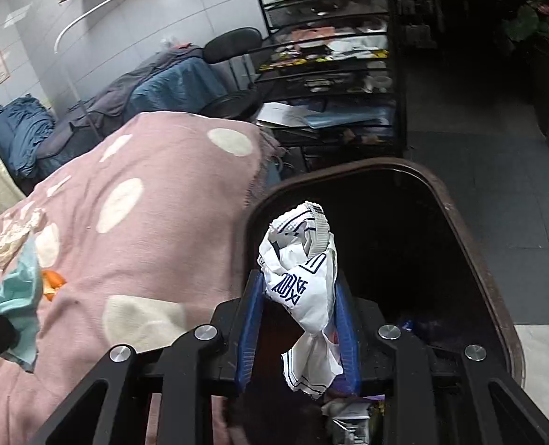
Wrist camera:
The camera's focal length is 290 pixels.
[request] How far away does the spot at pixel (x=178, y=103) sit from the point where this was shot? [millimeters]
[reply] It's 1073 mm away.
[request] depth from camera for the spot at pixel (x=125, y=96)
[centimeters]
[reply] It's roughly 90 cm from the lens.
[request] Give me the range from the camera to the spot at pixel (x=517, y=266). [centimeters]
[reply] Approximately 72 cm.
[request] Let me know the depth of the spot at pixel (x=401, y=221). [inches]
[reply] Roughly 13 in from the viewpoint.
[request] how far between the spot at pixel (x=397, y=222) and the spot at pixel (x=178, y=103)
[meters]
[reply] I'd say 1.05 m.
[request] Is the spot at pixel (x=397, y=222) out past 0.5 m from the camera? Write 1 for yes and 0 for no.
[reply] 0
